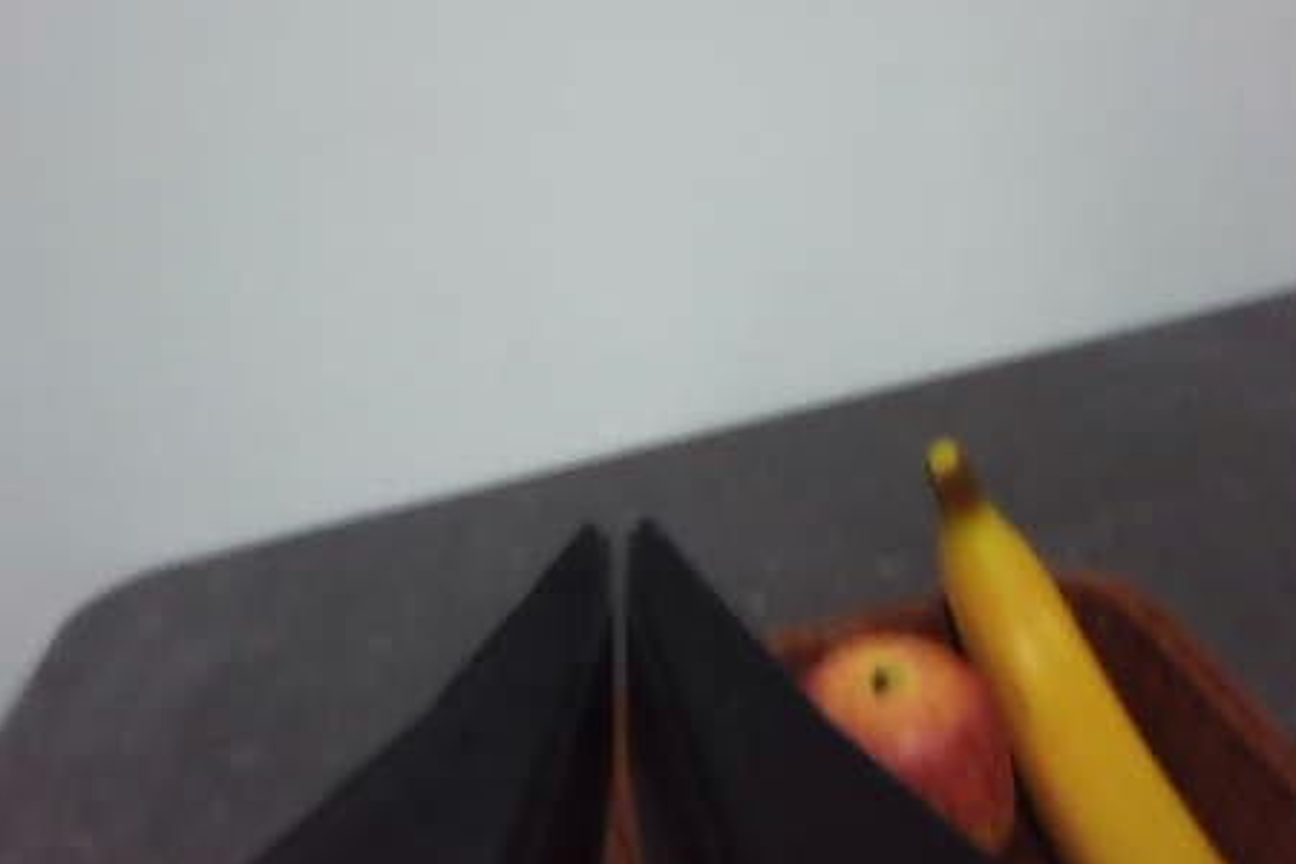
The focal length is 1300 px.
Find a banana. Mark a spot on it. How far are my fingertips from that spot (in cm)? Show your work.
Where the fingertips would meet: at (631, 563), depth ≈ 12.3 cm
Banana: at (1139, 859), depth ≈ 35.9 cm
Ahead = object depth - fingertip depth = 35.9 - 12.3 = 23.6 cm
Right of the fingertips ≈ 14.0 cm
Down from the fingertips ≈ 13.7 cm
Total distance = sqrt(ahead^2 + right^2 + down^2) = sqrt(23.6^2 + 14.0^2 + 13.7^2) = 30.7 cm
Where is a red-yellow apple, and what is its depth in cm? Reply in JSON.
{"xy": [897, 692], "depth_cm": 39.9}
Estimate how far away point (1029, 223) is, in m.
0.788
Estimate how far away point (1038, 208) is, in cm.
78.6
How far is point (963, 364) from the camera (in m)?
0.807
